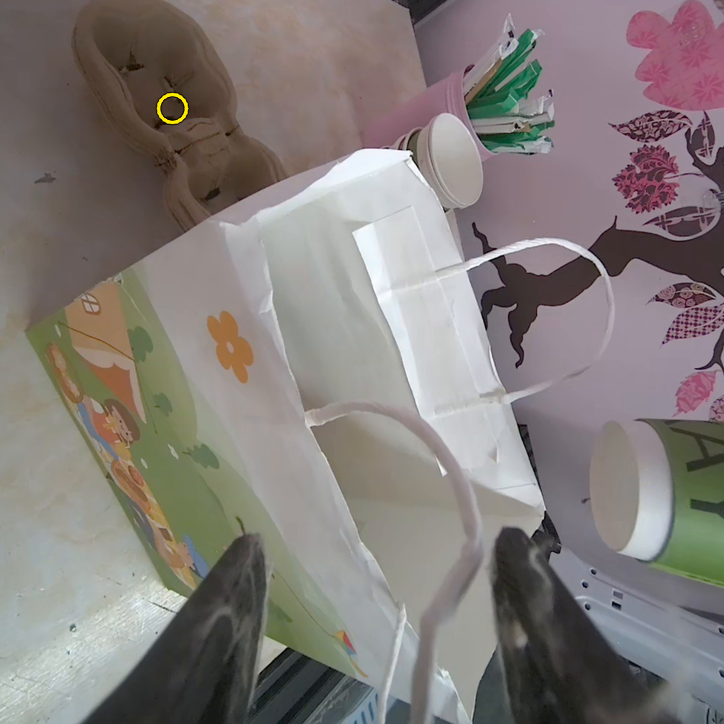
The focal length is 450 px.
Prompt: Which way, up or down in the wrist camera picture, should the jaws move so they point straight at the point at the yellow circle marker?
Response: Up

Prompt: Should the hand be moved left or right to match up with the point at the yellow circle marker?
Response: Left

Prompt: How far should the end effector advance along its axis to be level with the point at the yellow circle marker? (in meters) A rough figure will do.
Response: Roughly 0.36 meters

